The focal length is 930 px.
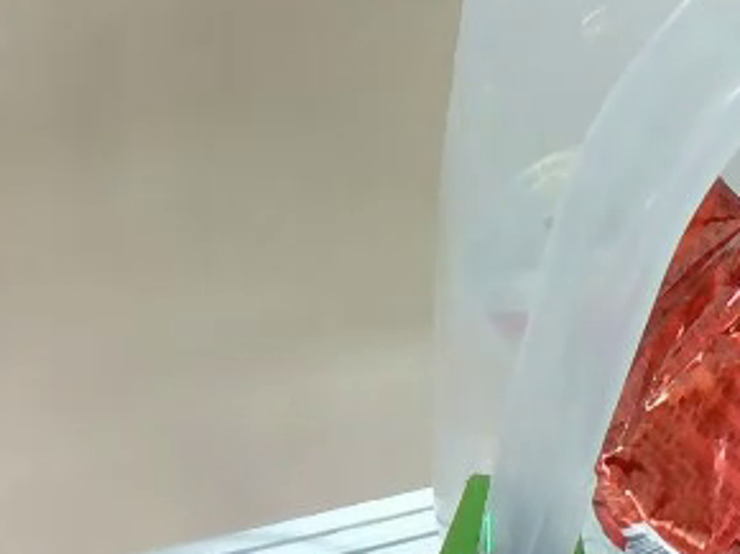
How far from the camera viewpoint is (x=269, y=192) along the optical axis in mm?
356

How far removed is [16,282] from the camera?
1.139 feet

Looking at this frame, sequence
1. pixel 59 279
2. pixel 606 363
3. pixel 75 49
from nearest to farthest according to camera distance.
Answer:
pixel 606 363
pixel 75 49
pixel 59 279

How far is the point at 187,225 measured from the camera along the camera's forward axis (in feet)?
1.16

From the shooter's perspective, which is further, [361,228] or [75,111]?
[361,228]

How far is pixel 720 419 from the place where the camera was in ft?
0.70

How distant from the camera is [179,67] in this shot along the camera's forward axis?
0.32 meters

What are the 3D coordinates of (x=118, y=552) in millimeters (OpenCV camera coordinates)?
(-126, 134, 434)

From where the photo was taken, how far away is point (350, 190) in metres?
0.36

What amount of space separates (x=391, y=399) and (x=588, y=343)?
12.67 inches

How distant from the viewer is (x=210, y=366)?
391 millimetres

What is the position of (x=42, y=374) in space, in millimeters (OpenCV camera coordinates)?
(-138, 39, 371)

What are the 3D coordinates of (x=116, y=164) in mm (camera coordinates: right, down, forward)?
(-94, -42, 334)

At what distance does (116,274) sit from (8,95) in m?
0.08

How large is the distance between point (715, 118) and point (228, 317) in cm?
30.4

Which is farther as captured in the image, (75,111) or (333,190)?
(333,190)

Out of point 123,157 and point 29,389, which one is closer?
point 123,157

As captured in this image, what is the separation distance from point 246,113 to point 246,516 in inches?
8.12

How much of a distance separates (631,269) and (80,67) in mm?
258

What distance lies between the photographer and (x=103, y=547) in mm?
428

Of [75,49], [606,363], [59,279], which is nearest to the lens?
[606,363]

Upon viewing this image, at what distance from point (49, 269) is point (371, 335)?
0.14 meters

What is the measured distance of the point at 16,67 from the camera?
0.30 meters
